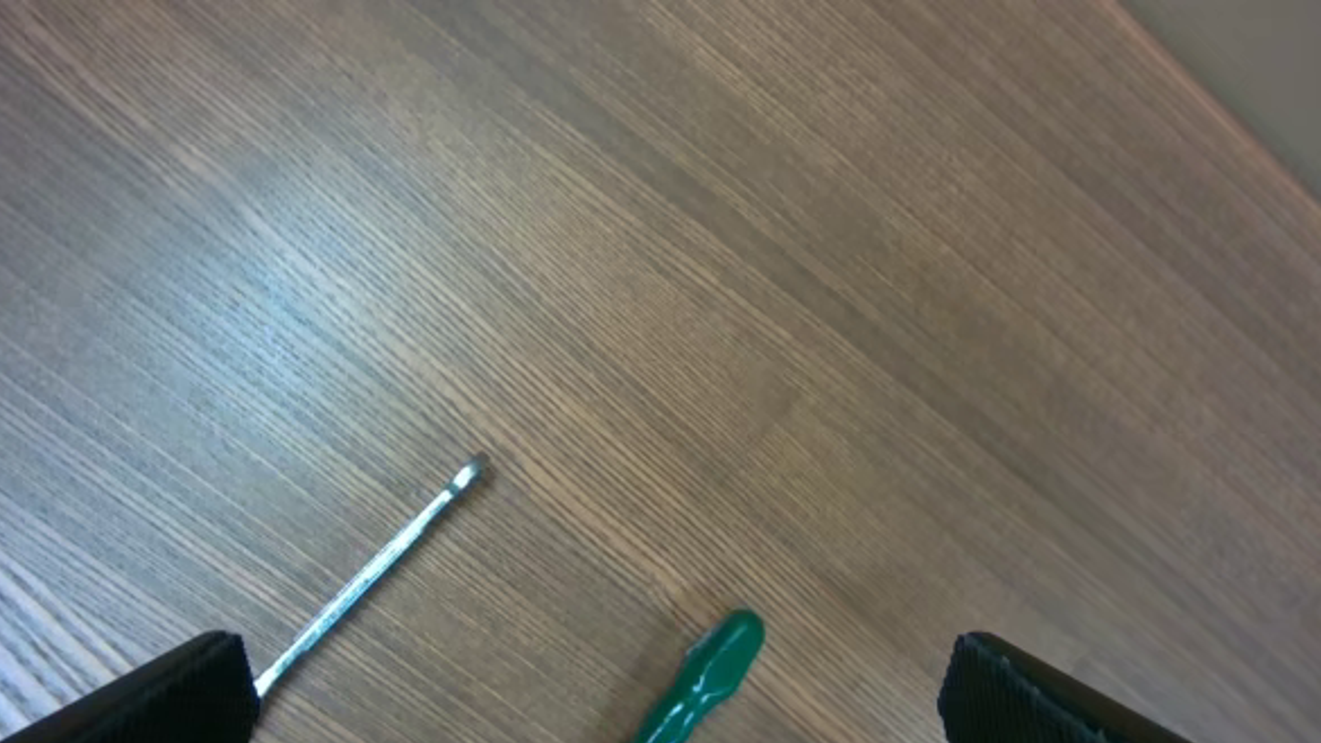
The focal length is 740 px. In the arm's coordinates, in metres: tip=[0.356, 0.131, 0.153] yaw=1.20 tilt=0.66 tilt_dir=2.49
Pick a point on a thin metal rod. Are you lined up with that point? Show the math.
Thin metal rod: pixel (364, 583)
Going straight down, the gripper lands at: (497, 586)
Gap right in the picture ≈ -0.044 m
Gap up in the picture ≈ 0.001 m
Picture right, in the arm's axes = (cos(yaw), sin(yaw)) = (cos(1.20), sin(1.20)) = (0.362, 0.932)
Picture up, in the arm's axes = (-sin(yaw), cos(yaw)) = (-0.932, 0.362)
Move = gap right × picture right + gap up × picture up = -0.044 × (0.362, 0.932) + 0.001 × (-0.932, 0.362) = (-0.017, -0.041) m
Goal = tip + move = (0.356, 0.131) + (-0.017, -0.041) = (0.339, 0.090) m
Distance to move = √((-0.017)² + (-0.041)²) = 0.044 m
Lined up (within 0.02 m)? 0.044 ≥ 0.02, so no
